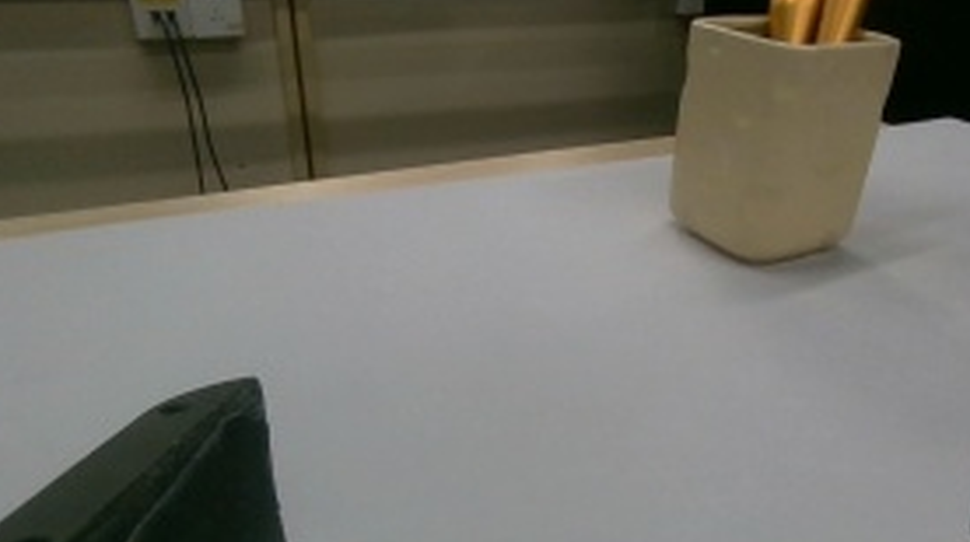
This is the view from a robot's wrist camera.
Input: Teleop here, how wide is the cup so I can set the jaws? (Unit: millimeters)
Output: 98 mm.
